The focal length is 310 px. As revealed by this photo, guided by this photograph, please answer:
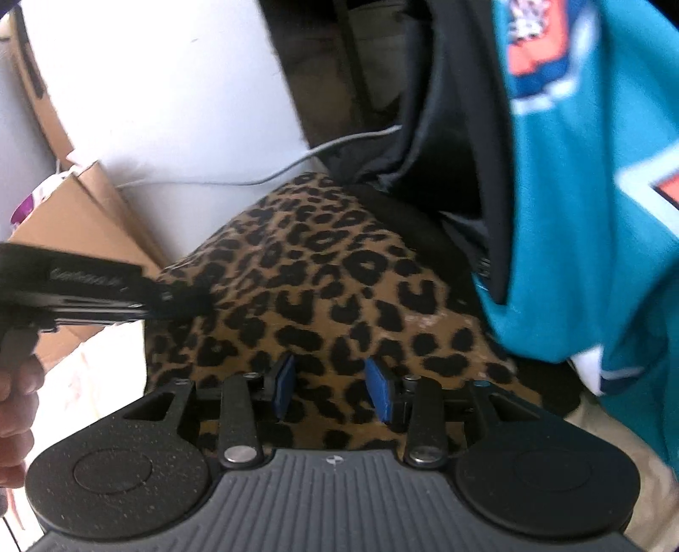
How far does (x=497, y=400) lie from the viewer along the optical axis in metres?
0.077

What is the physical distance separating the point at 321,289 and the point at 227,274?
3.03 inches

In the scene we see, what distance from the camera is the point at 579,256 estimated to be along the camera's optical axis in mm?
121

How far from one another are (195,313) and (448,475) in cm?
17.1

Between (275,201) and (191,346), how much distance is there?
0.570 feet

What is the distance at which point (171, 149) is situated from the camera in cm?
27.7

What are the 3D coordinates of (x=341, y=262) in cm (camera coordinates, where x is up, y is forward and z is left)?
(1.6, 21.3, -0.3)

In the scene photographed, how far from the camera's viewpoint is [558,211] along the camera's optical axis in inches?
4.73

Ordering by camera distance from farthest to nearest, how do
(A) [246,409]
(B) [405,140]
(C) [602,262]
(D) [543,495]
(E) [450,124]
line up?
(B) [405,140]
(E) [450,124]
(C) [602,262]
(A) [246,409]
(D) [543,495]

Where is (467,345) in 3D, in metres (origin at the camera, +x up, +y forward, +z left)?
(-0.032, 0.163, -0.073)

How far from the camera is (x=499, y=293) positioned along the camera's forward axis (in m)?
0.169

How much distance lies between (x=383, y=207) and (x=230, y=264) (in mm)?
143

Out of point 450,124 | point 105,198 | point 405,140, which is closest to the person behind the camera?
point 450,124

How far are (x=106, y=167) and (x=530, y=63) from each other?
14.81 inches

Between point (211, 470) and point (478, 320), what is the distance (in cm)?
16.7

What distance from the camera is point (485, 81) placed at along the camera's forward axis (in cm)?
12.2

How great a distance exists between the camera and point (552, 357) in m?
0.151

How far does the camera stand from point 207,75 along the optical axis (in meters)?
0.243

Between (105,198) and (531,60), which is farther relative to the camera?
(105,198)

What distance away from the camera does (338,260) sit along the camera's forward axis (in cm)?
21.4

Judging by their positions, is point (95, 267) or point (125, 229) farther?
point (125, 229)

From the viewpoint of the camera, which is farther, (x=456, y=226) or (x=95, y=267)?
(x=456, y=226)

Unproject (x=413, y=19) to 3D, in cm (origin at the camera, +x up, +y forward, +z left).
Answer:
(17.8, 14.9, -5.1)
